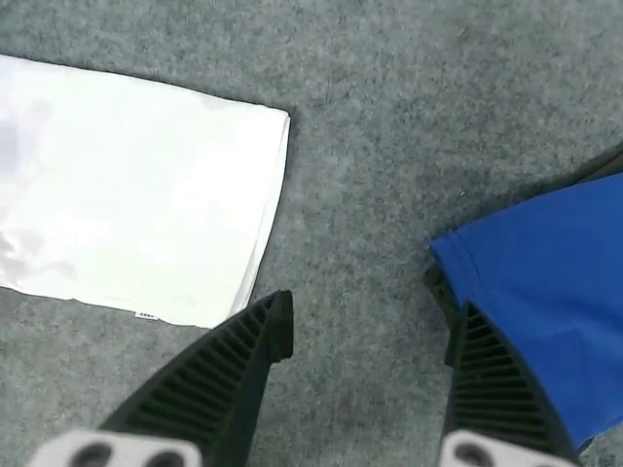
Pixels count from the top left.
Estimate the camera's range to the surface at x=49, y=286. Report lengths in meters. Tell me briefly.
Looks like 0.262 m.

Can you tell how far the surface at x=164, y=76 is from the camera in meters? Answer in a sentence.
I'd estimate 0.272 m.

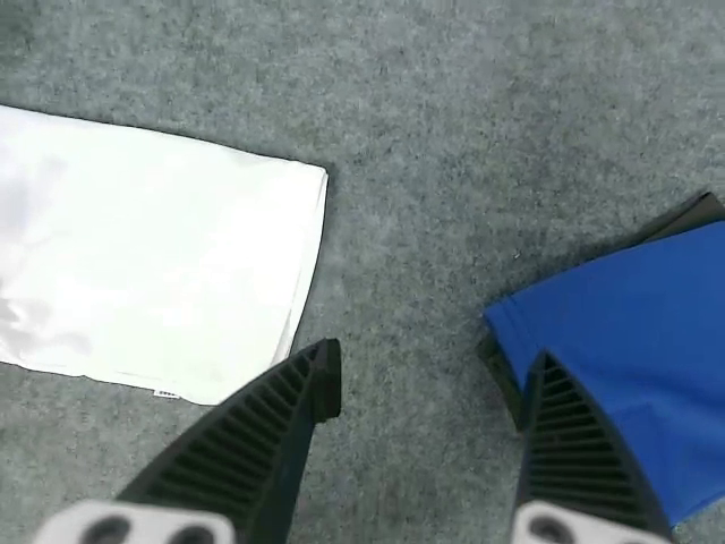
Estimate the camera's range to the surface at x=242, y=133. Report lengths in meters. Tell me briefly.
Looks like 0.294 m.

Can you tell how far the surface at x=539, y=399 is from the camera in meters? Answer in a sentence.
I'd estimate 0.107 m.

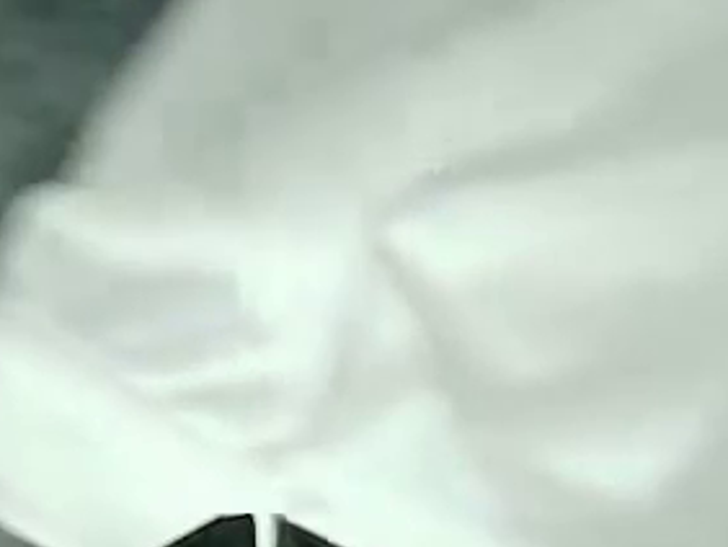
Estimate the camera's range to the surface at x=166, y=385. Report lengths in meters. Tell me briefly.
Looks like 0.196 m.

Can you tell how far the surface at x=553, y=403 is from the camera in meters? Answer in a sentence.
I'd estimate 0.194 m.

